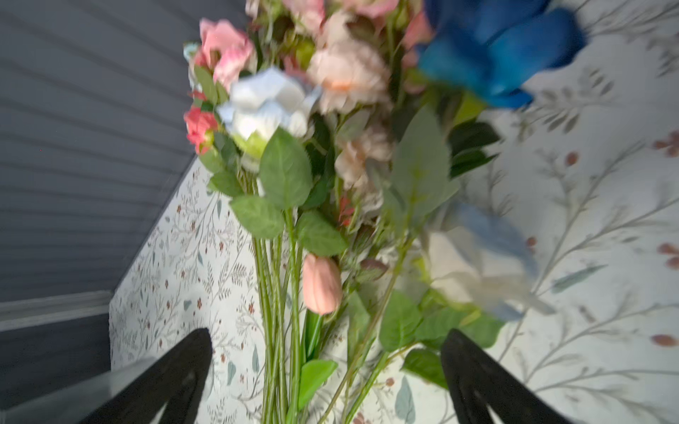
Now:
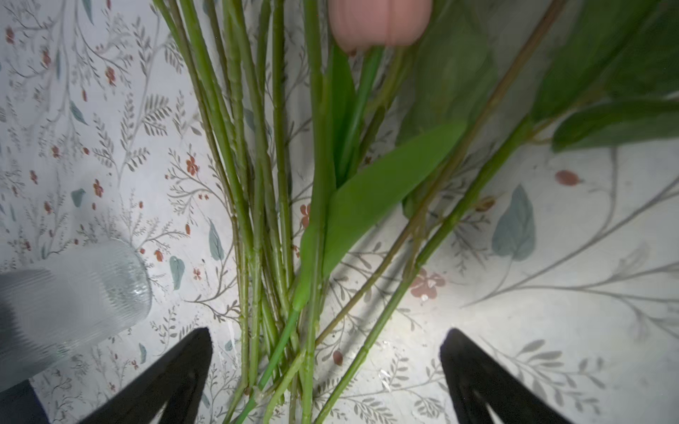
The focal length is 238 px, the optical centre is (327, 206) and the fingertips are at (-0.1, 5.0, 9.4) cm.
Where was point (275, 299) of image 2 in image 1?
[280, 412]
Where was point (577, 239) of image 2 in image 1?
[434, 419]
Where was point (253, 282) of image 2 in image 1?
[269, 398]
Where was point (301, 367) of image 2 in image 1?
out of view
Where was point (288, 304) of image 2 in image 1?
[284, 419]
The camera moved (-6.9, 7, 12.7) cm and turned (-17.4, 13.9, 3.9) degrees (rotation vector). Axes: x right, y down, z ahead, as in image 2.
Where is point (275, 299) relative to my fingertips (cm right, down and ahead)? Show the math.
Match in image 1: (280, 412)
Lens distortion: small
With the camera's turn undone = (280, 412) rotated by (17.4, -13.9, -3.9) degrees = (241, 322)
Shift in x = 241 - 275 = -34 px
Pixels from centre = 241 - 327 = -86 px
Depth = (focal length * move right - pixels from centre * move ahead) / shift = (238 * (-6.9) - (-86) * 12.7) / (-34) = (-1642.2 - (-1092.2)) / (-34) = -550 / (-34) = 16.2 cm
Right of the camera ≈ -3.5 cm
Down from the camera ≈ 5.9 cm
Offset = (right, down, depth) - fingertips = (-3.5, 5.9, 16.2) - (-0.1, 5.0, 9.4) = (-3.4, 0.9, 6.8) cm
Would closing now pinch that exact spot? no
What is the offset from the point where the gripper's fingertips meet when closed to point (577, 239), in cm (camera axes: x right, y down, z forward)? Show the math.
Match in image 1: (434, 419)
Lens distortion: small
With the camera's turn undone = (434, 419) rotated by (17.4, -13.9, -3.9) degrees = (367, 301)
Shift in x = 367 - 577 = -210 px
Pixels from centre = 367 - 327 = 40 px
Depth = (focal length * move right - pixels from centre * move ahead) / shift = (238 * (-6.9) - 40 * 12.7) / (-210) = (-1642.2 - 508) / (-210) = -2150.2 / (-210) = 10.2 cm
Right of the camera = (x - centre x) * depth / focal length = (577 - 327) * 10.2 / 238 = 10.7 cm
Down from the camera = (y - centre y) * depth / focal length = (239 - 206) * 10.2 / 238 = 1.4 cm
Offset = (right, down, depth) - fingertips = (10.7, 1.4, 10.2) - (-0.1, 5.0, 9.4) = (10.8, -3.6, 0.8) cm
Would closing now pinch that exact spot? no
